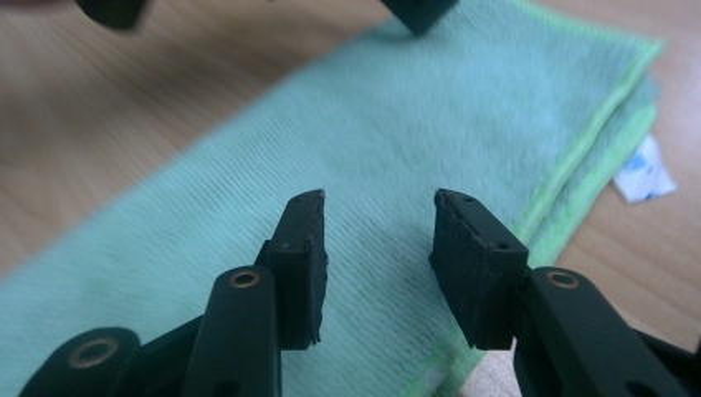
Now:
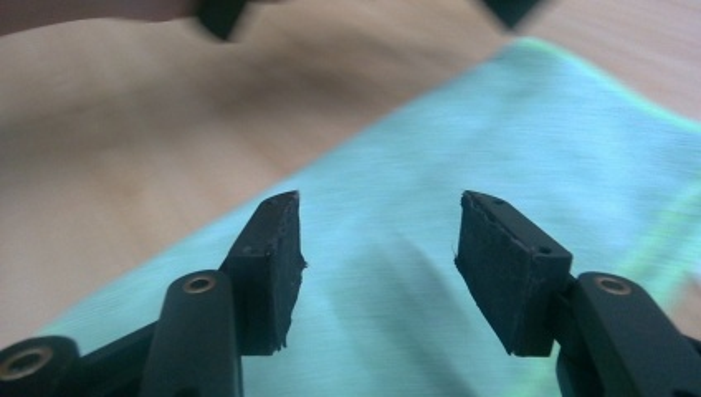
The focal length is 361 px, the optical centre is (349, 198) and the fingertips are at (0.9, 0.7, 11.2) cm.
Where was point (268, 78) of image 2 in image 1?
[194, 61]
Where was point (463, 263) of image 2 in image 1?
[436, 260]
